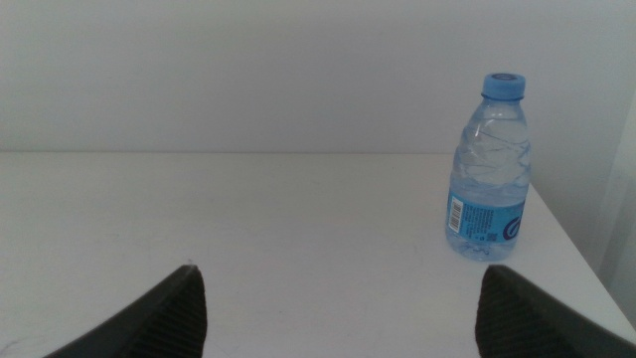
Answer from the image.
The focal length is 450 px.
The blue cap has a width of 3.1cm.
